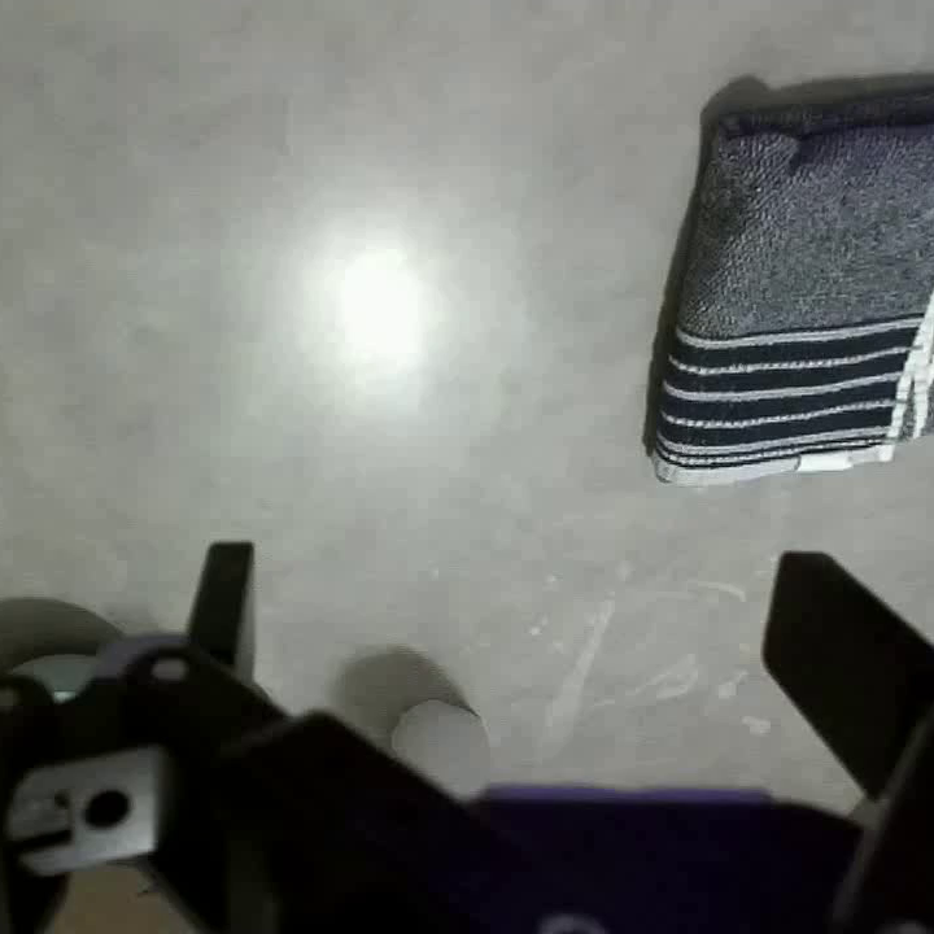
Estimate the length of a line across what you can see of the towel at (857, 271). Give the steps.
True size ≈ 25.6 cm
Opposite edges: (815, 472), (900, 74)
Size in pixels = √((900 − 815)² + (472 − 74)²) = 407 px
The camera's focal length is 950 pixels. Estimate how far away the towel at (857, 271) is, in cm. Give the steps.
Depth = focal length × true size / size in pixels = 950 × 25.6 / 407 = 59.8 cm
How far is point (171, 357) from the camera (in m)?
0.596
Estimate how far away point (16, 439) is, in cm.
61.9
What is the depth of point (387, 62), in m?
0.513
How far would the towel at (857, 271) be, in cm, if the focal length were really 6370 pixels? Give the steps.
Depth = focal length × true size / size in pixels = 6370 × 25.6 / 407 = 400.7 cm
